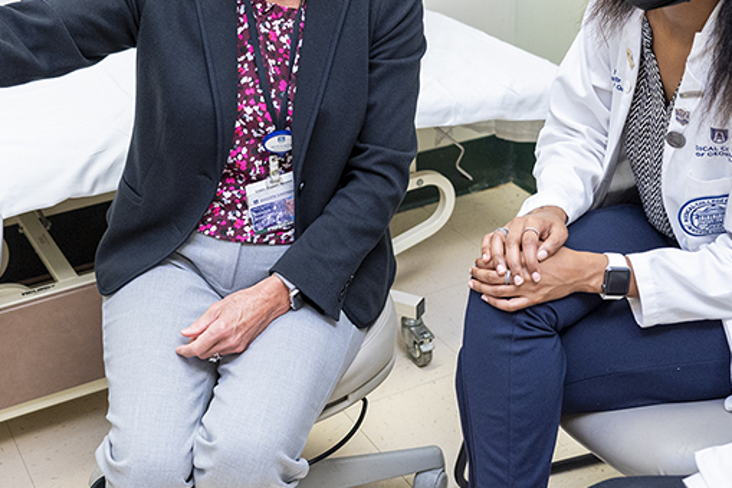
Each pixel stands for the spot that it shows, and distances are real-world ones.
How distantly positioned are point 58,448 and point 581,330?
118 cm

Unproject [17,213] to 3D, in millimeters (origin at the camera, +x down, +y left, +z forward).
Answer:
(-58, 664, 1996)

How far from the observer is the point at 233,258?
69.1 inches

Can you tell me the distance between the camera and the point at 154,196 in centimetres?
171

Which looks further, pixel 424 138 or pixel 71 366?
pixel 424 138

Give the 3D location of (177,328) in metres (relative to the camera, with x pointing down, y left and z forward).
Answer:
(0.13, 0.30, 1.67)

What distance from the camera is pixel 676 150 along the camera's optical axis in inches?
62.9

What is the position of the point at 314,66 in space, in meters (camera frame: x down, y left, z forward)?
(-0.28, 0.08, 1.67)

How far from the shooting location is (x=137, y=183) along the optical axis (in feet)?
5.73

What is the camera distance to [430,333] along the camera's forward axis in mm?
2455

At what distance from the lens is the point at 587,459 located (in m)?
2.12

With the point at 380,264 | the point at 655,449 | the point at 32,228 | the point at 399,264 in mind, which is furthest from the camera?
the point at 399,264

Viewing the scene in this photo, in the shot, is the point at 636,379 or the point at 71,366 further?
the point at 71,366

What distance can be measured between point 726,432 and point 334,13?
84 centimetres

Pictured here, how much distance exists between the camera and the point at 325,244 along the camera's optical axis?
1690mm

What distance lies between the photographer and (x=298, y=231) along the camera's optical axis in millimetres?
1785

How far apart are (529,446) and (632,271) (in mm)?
289

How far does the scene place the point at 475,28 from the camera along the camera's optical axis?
302cm

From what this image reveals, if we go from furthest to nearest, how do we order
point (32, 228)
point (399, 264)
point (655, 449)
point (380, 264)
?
point (399, 264)
point (32, 228)
point (380, 264)
point (655, 449)

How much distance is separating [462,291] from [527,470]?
1.20 m

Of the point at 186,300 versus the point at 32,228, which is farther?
the point at 32,228

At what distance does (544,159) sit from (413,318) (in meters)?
0.72

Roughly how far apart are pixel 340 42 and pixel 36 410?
1131 millimetres
